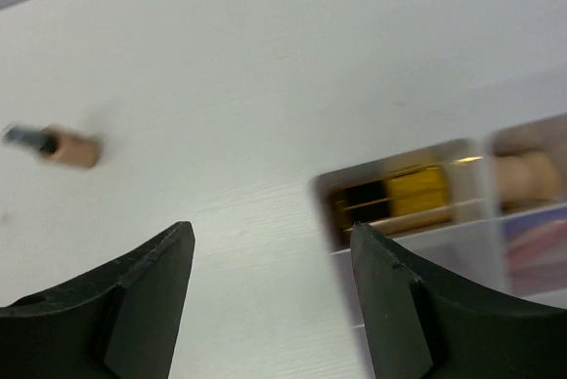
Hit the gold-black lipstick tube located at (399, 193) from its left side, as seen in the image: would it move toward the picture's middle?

no

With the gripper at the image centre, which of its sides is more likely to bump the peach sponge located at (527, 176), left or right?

right

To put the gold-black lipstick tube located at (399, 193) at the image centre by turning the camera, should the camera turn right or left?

right

